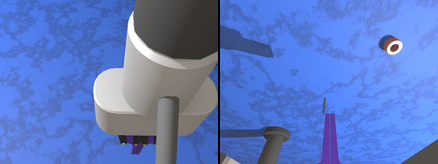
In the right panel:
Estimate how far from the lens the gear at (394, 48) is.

19.7 centimeters

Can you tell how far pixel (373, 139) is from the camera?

45.6 centimeters

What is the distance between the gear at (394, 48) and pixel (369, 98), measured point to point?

14.0 centimeters

